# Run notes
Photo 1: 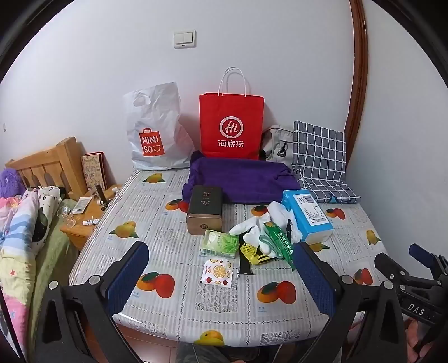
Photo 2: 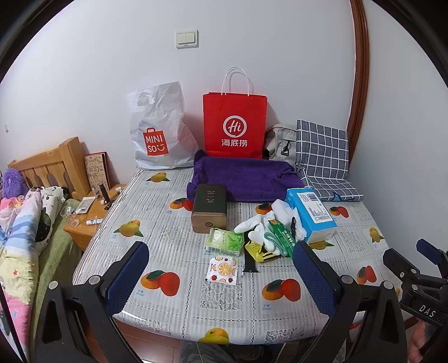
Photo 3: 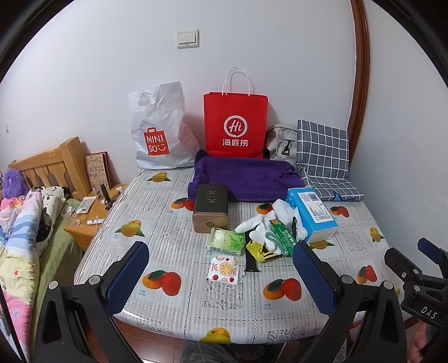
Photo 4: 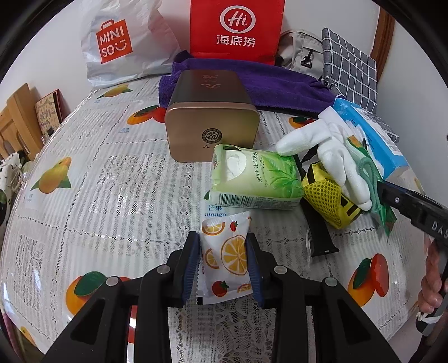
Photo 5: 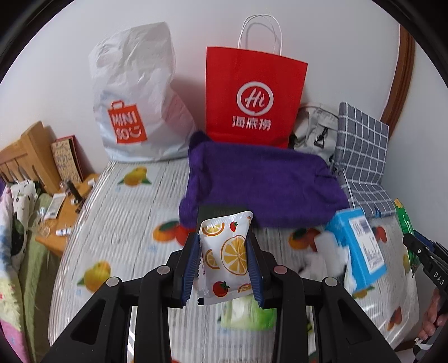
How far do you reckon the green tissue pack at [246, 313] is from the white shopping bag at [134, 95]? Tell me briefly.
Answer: Around 0.394 m, point to point.
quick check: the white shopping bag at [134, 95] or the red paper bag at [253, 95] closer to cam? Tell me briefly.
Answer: It looks like the white shopping bag is nearer.
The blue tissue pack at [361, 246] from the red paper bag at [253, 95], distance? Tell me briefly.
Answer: Best guess: 0.381 m.
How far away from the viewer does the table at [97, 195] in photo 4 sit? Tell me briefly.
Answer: Maybe 0.139 m.
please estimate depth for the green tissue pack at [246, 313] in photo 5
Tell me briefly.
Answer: Looks like 0.185 m.
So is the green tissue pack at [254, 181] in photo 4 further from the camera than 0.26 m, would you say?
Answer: No
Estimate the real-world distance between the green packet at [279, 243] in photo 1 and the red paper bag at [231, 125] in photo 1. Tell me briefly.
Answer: Roughly 0.437 m in a straight line.
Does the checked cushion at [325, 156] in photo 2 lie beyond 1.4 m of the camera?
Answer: No
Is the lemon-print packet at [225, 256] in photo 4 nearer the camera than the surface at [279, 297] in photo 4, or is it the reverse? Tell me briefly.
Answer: The surface at [279, 297] in photo 4 sits closer.
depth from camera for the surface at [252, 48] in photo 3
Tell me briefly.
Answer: The depth is 0.491 m.
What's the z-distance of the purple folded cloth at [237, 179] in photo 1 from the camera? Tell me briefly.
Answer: Roughly 0.596 m from the viewpoint.
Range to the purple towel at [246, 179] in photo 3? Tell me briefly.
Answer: 0.591 m.
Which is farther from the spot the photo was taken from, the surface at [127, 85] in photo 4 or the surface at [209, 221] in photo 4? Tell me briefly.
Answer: The surface at [127, 85] in photo 4 is the more distant one.
